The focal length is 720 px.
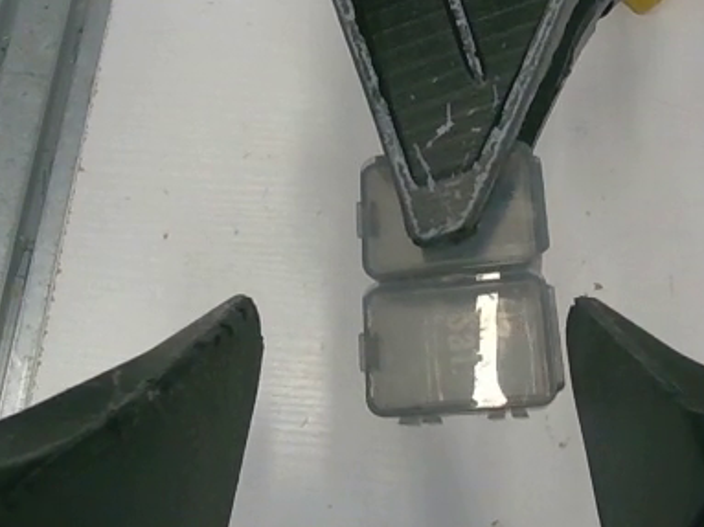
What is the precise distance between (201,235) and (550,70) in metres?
0.18

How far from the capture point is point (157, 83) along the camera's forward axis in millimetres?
327

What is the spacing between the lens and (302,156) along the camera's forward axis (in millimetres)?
322

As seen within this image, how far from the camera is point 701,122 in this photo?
1.130ft

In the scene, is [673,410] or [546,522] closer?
[673,410]

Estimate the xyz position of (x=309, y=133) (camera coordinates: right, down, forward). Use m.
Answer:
(-0.019, -0.059, 0.326)

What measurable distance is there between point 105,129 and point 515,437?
22.0 centimetres

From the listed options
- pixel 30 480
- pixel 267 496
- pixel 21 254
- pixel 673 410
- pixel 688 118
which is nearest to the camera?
pixel 30 480

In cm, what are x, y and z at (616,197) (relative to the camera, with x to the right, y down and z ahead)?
(12.6, -3.1, 32.9)

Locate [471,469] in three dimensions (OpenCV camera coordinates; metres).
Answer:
(0.049, 0.083, 0.291)

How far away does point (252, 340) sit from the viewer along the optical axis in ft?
0.48

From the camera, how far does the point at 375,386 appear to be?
5.69 inches

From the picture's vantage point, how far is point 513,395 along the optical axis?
0.454 feet

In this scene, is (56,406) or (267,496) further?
(267,496)

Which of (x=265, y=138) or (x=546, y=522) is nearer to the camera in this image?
(x=546, y=522)

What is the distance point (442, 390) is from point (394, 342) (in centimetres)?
1.4

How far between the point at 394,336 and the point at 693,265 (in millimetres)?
233

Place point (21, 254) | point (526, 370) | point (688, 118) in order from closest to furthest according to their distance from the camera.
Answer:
point (526, 370) → point (21, 254) → point (688, 118)

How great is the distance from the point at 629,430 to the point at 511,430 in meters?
0.20

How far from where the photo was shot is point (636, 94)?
1.135 ft

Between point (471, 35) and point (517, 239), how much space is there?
4.4cm

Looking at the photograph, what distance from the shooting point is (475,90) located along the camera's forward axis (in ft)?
0.48

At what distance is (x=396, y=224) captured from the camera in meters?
0.15
